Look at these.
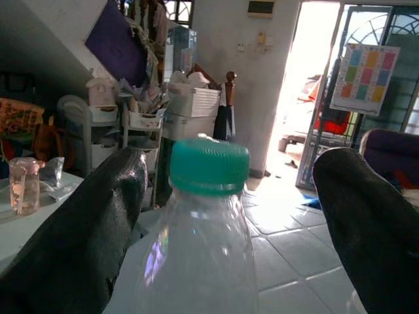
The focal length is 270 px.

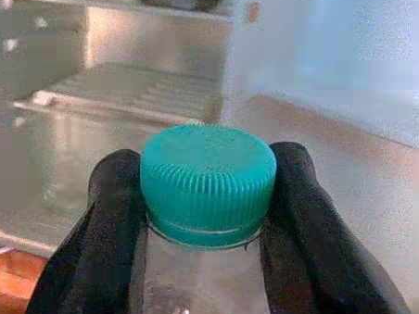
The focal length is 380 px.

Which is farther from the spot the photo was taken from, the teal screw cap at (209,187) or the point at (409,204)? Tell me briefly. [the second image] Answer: The more distant is the point at (409,204).
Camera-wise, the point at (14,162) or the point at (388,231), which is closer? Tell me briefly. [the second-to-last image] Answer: The closer one is the point at (388,231).
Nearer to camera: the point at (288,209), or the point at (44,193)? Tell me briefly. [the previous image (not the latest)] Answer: Closer: the point at (288,209)
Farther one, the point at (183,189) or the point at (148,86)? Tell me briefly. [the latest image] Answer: The point at (148,86) is further away.
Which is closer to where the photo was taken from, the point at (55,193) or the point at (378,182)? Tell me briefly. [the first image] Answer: Going with the point at (378,182).
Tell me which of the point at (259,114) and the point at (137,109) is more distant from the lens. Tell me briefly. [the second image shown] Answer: The more distant is the point at (137,109).
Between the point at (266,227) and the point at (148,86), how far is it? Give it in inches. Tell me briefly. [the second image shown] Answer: It comes to 25 inches.
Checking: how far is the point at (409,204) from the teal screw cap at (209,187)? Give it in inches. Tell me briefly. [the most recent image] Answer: Estimated: 10 inches.
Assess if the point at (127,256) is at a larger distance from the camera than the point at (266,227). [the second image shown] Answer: Nope.
